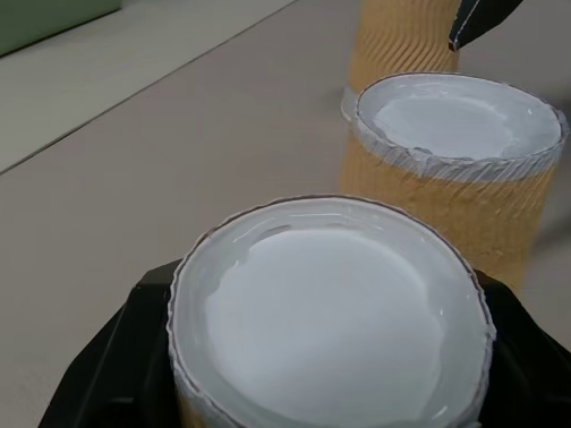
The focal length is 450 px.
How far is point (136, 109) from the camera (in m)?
0.314
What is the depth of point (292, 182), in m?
0.238
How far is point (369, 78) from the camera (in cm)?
26.0
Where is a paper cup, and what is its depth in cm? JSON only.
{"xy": [331, 330], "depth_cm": 6.6}
